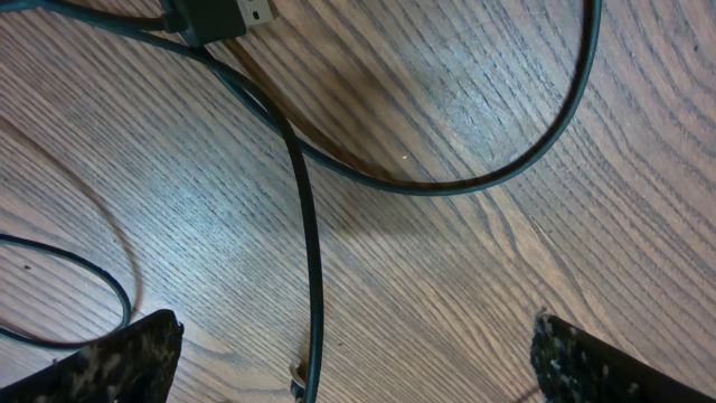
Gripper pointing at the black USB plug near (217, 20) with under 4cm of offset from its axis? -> no
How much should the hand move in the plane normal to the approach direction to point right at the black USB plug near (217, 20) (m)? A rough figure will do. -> Move 0.04m to the left and 0.07m up.
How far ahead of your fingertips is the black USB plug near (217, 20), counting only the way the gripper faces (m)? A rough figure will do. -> The black USB plug near (217, 20) is 0.06m ahead.
